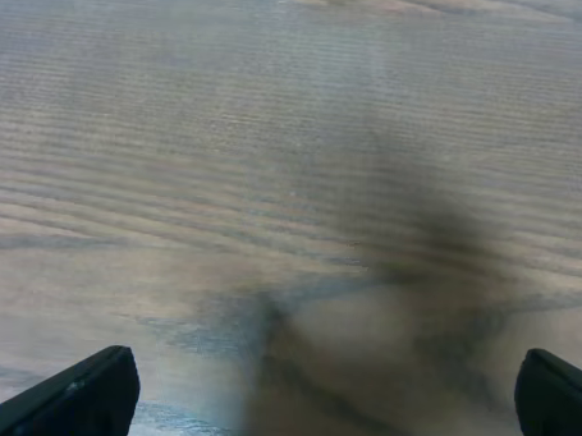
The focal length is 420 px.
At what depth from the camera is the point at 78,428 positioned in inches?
3.13

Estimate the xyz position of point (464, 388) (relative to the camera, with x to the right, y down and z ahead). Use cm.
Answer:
(7.0, 6.9, 16.1)

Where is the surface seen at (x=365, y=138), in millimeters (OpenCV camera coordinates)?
(40, -42, 220)

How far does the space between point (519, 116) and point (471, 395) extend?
0.492 ft

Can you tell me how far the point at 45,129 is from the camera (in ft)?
0.783

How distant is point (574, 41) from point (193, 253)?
256mm

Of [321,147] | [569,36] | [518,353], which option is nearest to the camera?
[518,353]

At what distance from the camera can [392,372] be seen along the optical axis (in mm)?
166

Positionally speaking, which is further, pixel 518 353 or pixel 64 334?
pixel 64 334

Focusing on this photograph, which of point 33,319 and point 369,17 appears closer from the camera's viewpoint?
point 33,319

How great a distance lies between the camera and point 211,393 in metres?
0.169

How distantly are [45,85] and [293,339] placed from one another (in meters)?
0.210

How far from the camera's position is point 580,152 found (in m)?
0.206

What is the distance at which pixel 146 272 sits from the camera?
19.5 cm

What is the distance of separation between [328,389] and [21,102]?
0.762 ft

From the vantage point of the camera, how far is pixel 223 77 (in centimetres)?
24.7

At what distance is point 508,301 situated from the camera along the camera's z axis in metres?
0.175

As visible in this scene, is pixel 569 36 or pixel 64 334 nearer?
pixel 64 334

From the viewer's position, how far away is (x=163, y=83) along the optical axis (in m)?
0.248

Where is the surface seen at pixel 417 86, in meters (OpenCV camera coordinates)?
(0.073, -0.076, 0.233)

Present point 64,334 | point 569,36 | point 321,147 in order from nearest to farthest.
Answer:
1. point 64,334
2. point 321,147
3. point 569,36

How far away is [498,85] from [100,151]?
0.734ft

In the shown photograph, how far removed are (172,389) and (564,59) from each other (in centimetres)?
27.5
